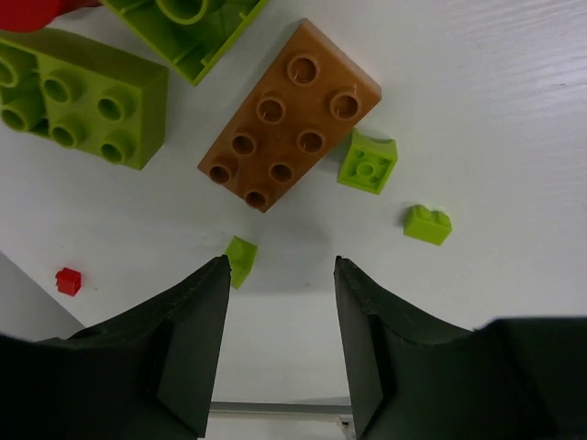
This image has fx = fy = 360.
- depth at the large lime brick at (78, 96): 10.9 cm
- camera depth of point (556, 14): 9.4 cm
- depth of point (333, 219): 15.3 cm
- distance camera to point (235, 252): 16.5 cm
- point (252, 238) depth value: 16.8 cm
